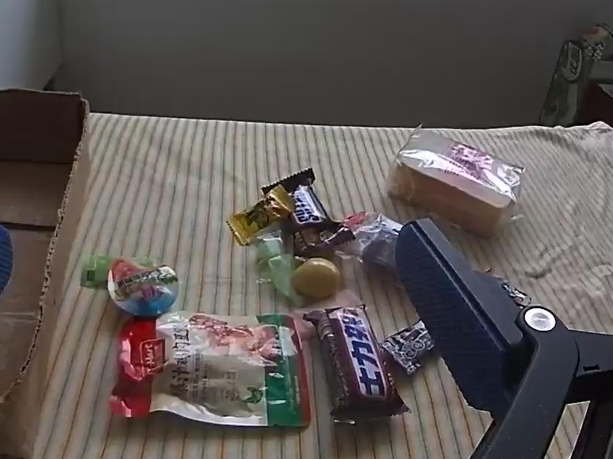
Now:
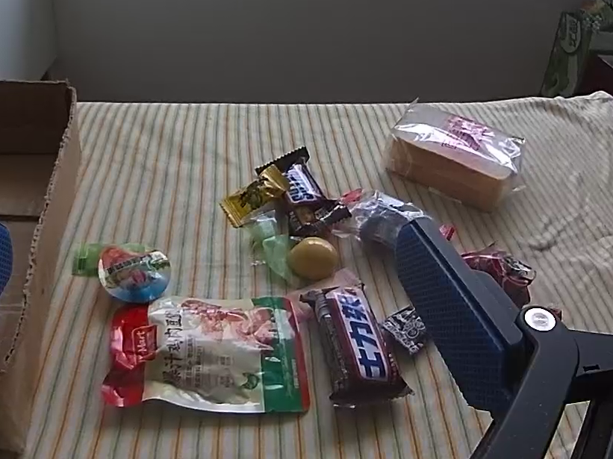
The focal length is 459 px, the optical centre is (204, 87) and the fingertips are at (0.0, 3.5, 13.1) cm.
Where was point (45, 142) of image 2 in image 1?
[55, 152]
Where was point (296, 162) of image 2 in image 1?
[302, 183]
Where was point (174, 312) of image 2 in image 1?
[181, 326]
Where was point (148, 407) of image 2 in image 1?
[154, 418]
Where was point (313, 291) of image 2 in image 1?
[316, 310]
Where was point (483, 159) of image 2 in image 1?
[483, 187]
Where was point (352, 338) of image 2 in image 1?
[353, 357]
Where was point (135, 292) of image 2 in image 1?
[144, 306]
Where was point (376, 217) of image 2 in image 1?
[379, 240]
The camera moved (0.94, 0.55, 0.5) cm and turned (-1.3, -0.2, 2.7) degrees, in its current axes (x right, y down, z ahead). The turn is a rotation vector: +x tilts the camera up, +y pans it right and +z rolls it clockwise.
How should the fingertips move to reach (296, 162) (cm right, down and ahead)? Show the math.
In image 1: (302, 183)
Lens distortion: too large to triangulate
Estimated depth ≈ 30.0 cm
Right of the camera = (x - centre x) · depth / focal length = (296 - 204) · 30.0 / 459 = 6.0 cm
Down from the camera = (y - centre y) · depth / focal length = (162 - 87) · 30.0 / 459 = 4.9 cm
Offset = (right, down, depth) - fingertips = (6.0, 4.9, 30.0) - (0.0, 3.5, 13.1) = (6.0, 1.4, 16.9) cm
If I closed now, would that point be between the fingertips? no
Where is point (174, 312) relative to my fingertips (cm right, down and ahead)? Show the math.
In image 1: (181, 326)
Lens distortion: too large to triangulate
Estimated depth ≈ 20.0 cm
Right of the camera ≈ -1.4 cm
Down from the camera ≈ 10.7 cm
Offset = (right, down, depth) - fingertips = (-1.4, 10.7, 20.0) - (0.0, 3.5, 13.1) = (-1.4, 7.2, 6.9) cm
If I closed now, would that point be between the fingertips? no
